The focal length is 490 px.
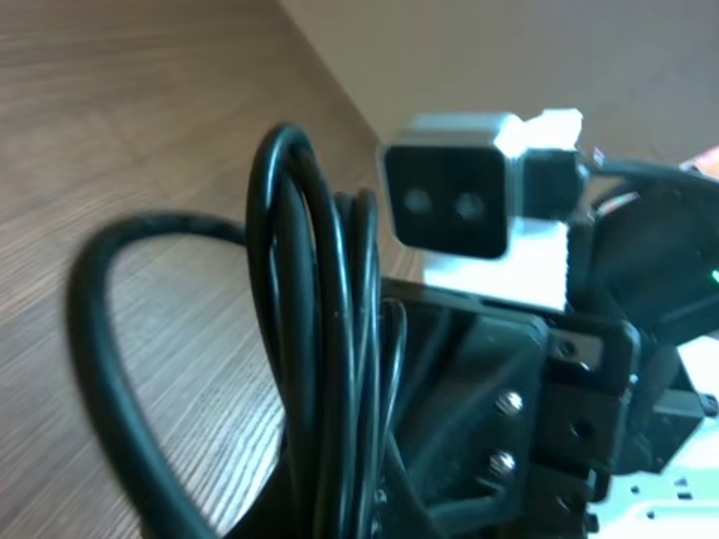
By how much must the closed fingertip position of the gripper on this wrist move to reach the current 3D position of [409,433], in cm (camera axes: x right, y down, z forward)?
(1.7, 0.9, 3.3)

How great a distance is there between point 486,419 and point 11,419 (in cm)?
25.1

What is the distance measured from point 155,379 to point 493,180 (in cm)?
27.3

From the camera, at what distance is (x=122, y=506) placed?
275 mm

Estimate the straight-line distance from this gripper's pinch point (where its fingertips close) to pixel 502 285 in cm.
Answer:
9.5

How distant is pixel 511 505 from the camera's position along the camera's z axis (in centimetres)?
15.3

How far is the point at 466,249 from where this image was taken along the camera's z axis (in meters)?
0.16

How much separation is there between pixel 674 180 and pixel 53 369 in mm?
331

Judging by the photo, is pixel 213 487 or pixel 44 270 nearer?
pixel 44 270

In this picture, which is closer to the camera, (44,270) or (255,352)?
(44,270)

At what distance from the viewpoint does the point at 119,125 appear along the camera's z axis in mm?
393

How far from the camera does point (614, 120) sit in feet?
2.32

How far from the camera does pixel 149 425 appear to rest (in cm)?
30.7

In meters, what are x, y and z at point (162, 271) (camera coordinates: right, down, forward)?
(-0.151, 0.002, 0.367)

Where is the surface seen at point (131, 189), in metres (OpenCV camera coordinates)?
(-0.180, -0.063, 0.376)

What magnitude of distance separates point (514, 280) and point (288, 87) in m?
0.55

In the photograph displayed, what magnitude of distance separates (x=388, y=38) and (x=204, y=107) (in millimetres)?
366

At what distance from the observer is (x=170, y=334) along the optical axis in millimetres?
349

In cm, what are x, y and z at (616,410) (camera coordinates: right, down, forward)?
(8.4, 4.6, 16.0)

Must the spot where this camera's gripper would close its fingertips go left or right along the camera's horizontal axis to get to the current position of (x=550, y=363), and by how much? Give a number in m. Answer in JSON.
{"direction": "right", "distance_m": 0.067}

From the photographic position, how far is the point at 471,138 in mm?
143

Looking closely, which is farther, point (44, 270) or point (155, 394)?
point (155, 394)

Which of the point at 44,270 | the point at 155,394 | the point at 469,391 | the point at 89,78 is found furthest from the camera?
the point at 89,78

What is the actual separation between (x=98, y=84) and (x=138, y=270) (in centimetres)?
16.9

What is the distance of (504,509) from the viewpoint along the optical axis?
15.1cm

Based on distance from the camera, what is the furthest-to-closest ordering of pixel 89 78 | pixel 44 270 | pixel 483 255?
pixel 89 78 > pixel 44 270 > pixel 483 255

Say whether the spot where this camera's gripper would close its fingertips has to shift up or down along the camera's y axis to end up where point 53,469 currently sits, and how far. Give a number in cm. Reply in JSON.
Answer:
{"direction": "down", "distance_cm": 7.5}
